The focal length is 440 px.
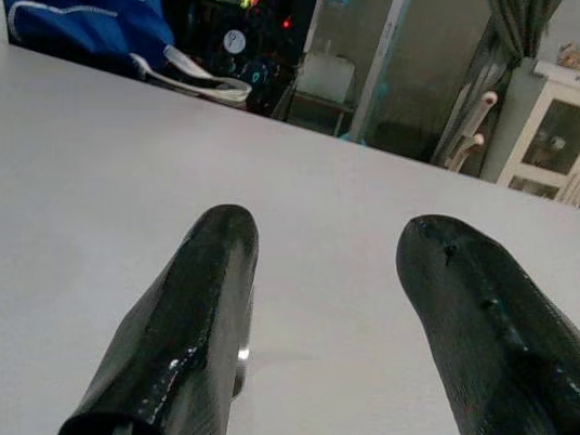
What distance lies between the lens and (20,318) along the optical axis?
0.190 metres

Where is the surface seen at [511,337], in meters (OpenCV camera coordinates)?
(0.032, 0.017, 0.062)

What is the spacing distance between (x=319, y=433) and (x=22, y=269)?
6.27 inches

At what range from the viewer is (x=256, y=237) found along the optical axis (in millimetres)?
103

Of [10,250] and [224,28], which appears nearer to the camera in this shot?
[10,250]

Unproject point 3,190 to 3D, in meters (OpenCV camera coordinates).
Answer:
(-0.178, -0.017, 0.276)

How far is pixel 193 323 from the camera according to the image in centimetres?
6.2

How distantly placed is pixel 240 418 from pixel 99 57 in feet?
2.189

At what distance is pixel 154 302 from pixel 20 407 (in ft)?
0.418

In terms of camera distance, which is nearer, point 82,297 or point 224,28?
point 82,297

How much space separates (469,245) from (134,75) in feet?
2.313

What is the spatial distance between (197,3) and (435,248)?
97.8 centimetres

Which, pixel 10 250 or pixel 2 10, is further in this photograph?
pixel 2 10

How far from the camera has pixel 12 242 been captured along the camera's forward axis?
0.764 ft

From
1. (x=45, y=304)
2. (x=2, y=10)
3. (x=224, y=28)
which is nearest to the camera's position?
(x=45, y=304)

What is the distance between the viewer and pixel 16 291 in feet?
0.667

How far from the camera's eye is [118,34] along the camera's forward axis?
689 millimetres

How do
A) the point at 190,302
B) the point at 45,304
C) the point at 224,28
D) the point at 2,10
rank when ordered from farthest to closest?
the point at 224,28 → the point at 2,10 → the point at 45,304 → the point at 190,302

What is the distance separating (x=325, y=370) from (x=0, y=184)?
23.4cm

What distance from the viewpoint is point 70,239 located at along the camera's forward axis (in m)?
0.248

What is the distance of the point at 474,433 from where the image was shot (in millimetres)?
73

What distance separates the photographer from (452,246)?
8.1 cm

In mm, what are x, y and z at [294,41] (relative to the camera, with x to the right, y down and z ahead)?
(14, -456, 1118)
